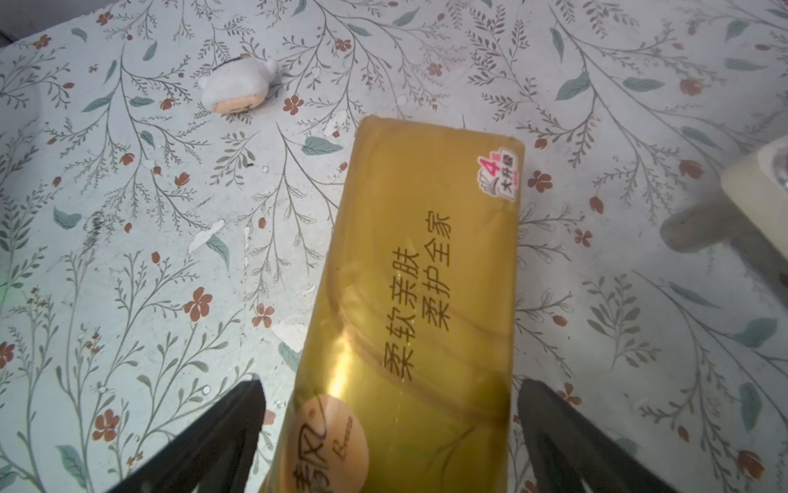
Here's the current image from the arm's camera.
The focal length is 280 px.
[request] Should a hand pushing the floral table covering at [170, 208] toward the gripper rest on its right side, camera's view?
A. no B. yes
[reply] A
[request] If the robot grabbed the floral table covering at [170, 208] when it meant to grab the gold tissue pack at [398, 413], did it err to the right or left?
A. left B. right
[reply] A
